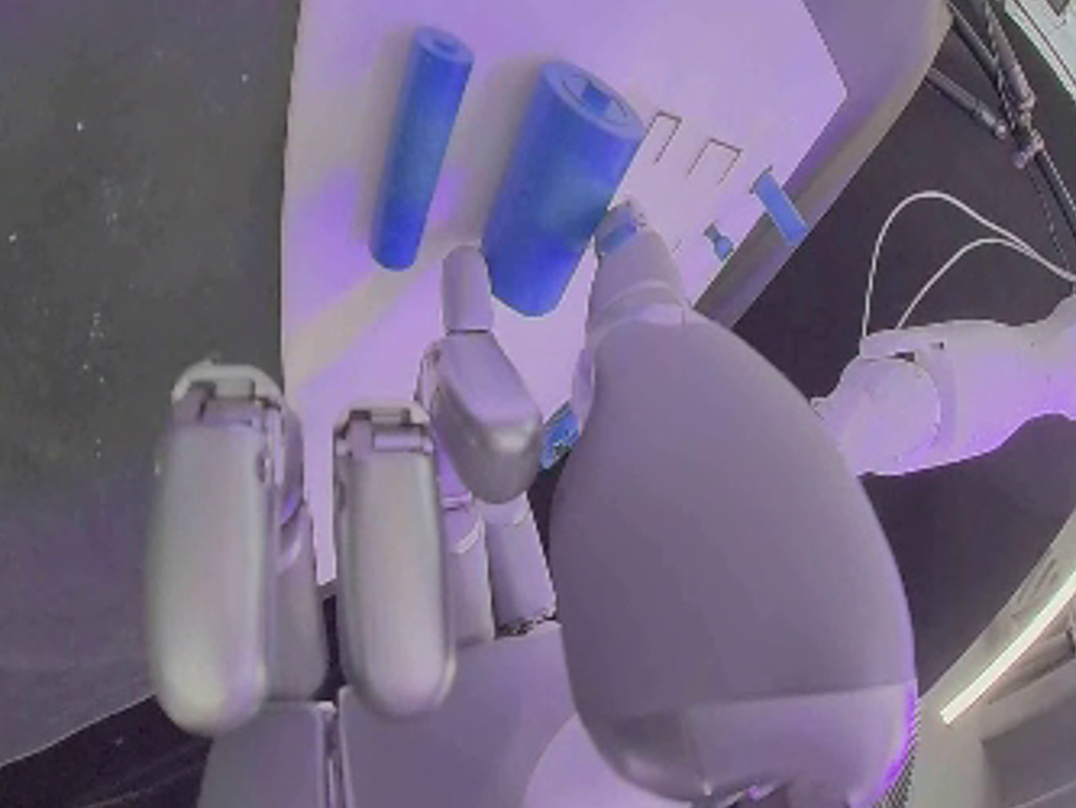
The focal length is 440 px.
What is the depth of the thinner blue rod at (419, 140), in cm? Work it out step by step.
Physical size ≈ 4.9 cm
Opposite edges: (387, 269), (445, 37)
Apparent size = √((445 − 387)² + (269 − 37)²) = 239 px
Depth = focal length × physical size ÷ apparent size = 440 × 4.9 ÷ 239 = 9.0 cm
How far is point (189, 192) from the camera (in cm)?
7.3
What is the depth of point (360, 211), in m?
0.106
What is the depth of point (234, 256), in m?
0.092
